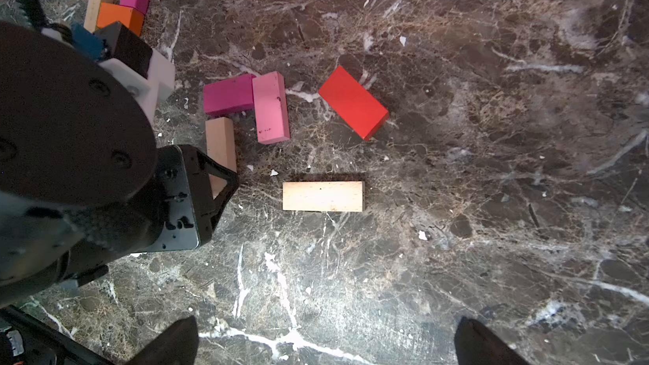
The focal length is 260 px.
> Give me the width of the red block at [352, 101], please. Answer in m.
0.029 m
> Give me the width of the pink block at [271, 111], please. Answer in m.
0.032 m
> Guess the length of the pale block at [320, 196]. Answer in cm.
7.5 cm
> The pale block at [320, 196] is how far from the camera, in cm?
23.6 cm
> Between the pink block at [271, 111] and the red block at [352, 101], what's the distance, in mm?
80 mm
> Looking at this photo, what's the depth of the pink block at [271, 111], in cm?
25.5 cm
